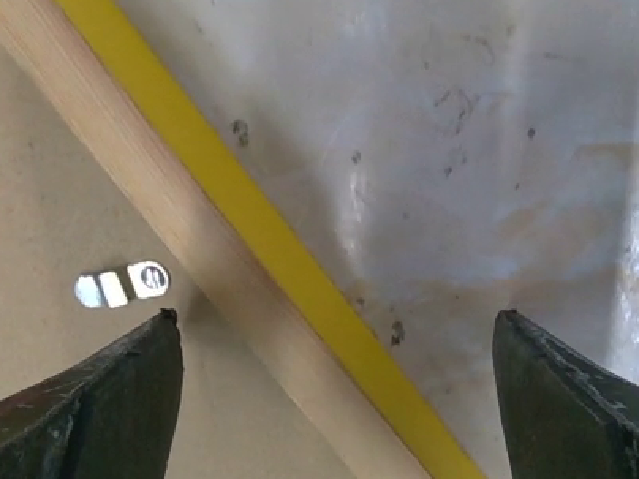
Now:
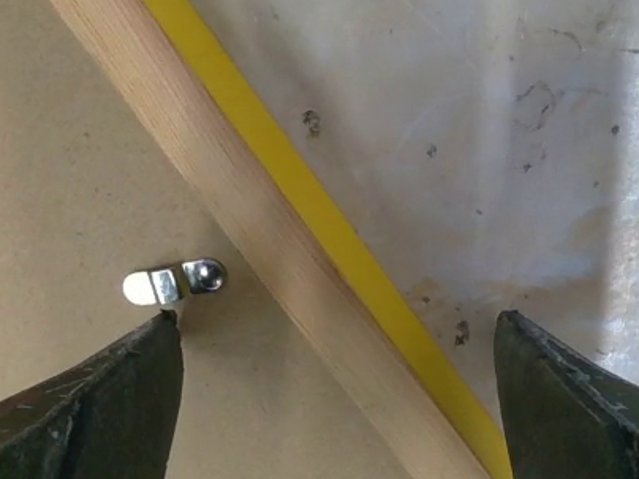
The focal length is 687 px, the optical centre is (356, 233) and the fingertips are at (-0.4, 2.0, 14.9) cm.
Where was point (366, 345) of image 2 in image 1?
[300, 346]
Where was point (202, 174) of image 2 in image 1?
[134, 182]
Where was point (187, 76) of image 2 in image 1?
[114, 88]
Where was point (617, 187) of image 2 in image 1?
[537, 189]
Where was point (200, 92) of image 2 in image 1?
[127, 103]
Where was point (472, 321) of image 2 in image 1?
[406, 321]
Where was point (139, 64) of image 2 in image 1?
[68, 77]
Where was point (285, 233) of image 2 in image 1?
[216, 237]
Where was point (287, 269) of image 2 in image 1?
[219, 272]
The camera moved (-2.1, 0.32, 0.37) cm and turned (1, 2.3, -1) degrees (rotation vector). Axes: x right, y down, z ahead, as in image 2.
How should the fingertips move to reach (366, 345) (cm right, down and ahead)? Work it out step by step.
Match in image 1: (300, 346)
Lens distortion: small
With the camera's turn undone = (300, 346) rotated by (-1, -2.3, 1) degrees = (270, 358)
Disparity in x = 270 − 366 = -96 px
Pixels from centre = 270 − 356 = -86 px
Depth = (focal length × move right − pixels from centre × move ahead) / disparity = (687 × (-2.1) − (-86) × 0.37) / (-96) = (-1442.7 − (-31.82)) / (-96) = -1410.88 / (-96) = 14.7 cm
Right of the camera = (x − centre x) × depth / focal length = (366 − 356) × 14.7 / 687 = 0.2 cm
Down from the camera = (y − centre y) × depth / focal length = (345 − 233) × 14.7 / 687 = 2.4 cm
Offset = (right, down, depth) − fingertips = (0.2, 2.4, 14.7) − (-0.4, 2.0, 14.9) = (0.6, 0.4, -0.2) cm
Is that point where the fingertips would close? yes
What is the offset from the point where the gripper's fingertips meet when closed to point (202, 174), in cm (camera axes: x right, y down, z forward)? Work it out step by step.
Match in image 1: (134, 182)
Lens distortion: small
With the camera's turn undone = (134, 182) rotated by (-1, -2.3, 1) degrees = (104, 189)
Disparity in x = 104 − 202 = -98 px
Pixels from centre = 104 − 356 = -252 px
Depth = (focal length × move right − pixels from centre × move ahead) / disparity = (687 × (-2.1) − (-252) × 0.37) / (-98) = (-1442.7 − (-93.24)) / (-98) = -1349.46 / (-98) = 13.8 cm
Right of the camera = (x − centre x) × depth / focal length = (202 − 356) × 13.8 / 687 = -3.1 cm
Down from the camera = (y − centre y) × depth / focal length = (174 − 233) × 13.8 / 687 = -1.2 cm
Offset = (right, down, depth) − fingertips = (-3.1, -1.2, 13.8) − (-0.4, 2.0, 14.9) = (-2.7, -3.2, -1.1) cm
Is that point where the fingertips would close? no
